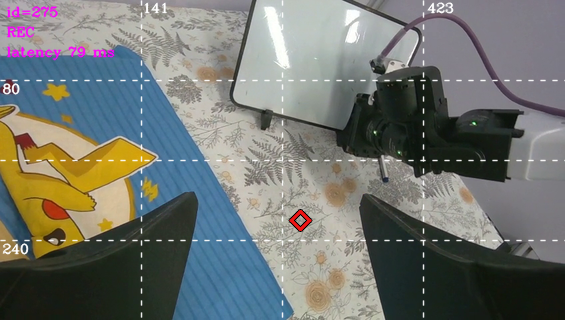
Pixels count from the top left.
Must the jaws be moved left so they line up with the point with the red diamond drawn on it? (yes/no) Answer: No.
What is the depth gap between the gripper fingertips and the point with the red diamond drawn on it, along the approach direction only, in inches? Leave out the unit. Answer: 5.5
